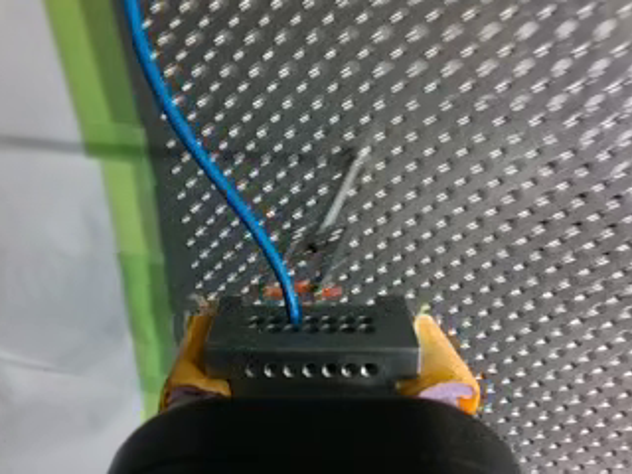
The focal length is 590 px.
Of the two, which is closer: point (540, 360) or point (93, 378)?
point (540, 360)

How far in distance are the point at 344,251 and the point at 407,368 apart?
32.0cm

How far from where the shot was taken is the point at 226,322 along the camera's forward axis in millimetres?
119

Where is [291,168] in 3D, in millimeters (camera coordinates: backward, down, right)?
(-409, -47, -17)

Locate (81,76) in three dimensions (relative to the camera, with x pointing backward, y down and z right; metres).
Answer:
(-0.414, -0.112, -0.163)

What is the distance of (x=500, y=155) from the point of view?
1.216ft

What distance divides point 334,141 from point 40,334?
0.367 meters

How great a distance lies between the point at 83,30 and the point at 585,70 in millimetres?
313

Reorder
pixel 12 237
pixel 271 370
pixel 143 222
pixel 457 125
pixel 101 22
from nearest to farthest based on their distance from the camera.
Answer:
pixel 271 370, pixel 457 125, pixel 101 22, pixel 143 222, pixel 12 237

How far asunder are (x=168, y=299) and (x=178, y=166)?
0.123m

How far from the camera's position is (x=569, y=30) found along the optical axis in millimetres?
331

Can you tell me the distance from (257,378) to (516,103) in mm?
297

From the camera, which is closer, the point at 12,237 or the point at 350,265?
the point at 350,265

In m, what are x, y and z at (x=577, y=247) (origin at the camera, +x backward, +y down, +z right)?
(-0.387, 0.007, 0.168)

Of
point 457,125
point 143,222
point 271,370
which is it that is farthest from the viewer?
point 143,222

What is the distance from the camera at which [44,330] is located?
0.565 m

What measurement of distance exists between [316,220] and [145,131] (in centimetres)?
13.7

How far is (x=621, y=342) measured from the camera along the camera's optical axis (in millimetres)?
412

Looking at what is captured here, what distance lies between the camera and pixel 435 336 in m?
0.124

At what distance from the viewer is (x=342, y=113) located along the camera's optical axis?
1.253ft

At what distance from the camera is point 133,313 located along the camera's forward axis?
510mm

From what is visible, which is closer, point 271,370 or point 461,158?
point 271,370

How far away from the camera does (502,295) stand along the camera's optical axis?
41.6 cm
